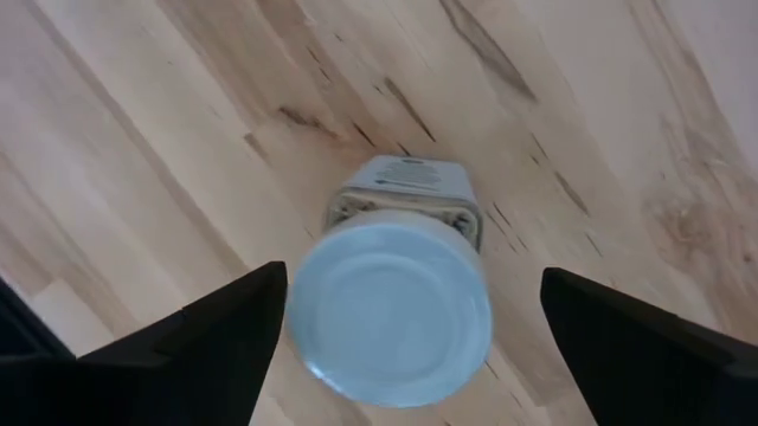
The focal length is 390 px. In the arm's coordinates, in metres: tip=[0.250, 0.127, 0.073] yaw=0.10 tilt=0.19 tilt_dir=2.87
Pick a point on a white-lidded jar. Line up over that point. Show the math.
White-lidded jar: at (391, 304)
Spot straight below the gripper: (418, 281)
Gap right in the image: about -0.003 m
Gap up in the image: about 0.009 m, after correcting for the viewing angle (in raw pixels, the point is below the landing spot)
Image right, in the arm's axes = (cos(yaw), sin(yaw)) = (cos(0.10), sin(0.10)) = (0.995, 0.100)
Image up, in the arm's axes = (-sin(yaw), cos(yaw)) = (-0.100, 0.995)
Move = gap right * image right + gap up * image up = -0.003 * (0.995, 0.100) + 0.009 * (-0.100, 0.995) = (-0.004, 0.009) m
New position = tip + move = (0.250, 0.127) + (-0.004, 0.009) = (0.246, 0.136) m
Length of the move = sqrt((-0.004)^2 + 0.009^2) = 0.010 m
Lined up before moving (within 0.02 m)? 0.010 < 0.02, so yes
